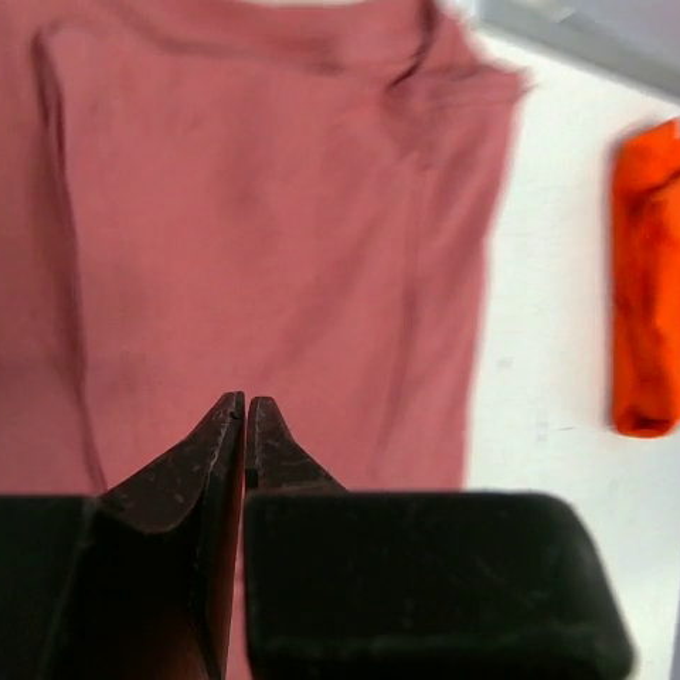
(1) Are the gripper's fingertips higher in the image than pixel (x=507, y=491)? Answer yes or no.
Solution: yes
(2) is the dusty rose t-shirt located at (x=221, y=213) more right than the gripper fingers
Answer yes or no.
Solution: no
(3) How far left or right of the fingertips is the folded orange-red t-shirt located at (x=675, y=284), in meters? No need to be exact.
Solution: 0.29 m right
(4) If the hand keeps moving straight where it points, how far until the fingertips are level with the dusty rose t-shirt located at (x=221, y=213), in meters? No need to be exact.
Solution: around 0.10 m
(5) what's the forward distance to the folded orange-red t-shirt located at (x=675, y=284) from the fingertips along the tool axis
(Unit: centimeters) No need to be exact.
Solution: around 19 cm
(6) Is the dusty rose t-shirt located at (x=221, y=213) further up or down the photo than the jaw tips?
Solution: up
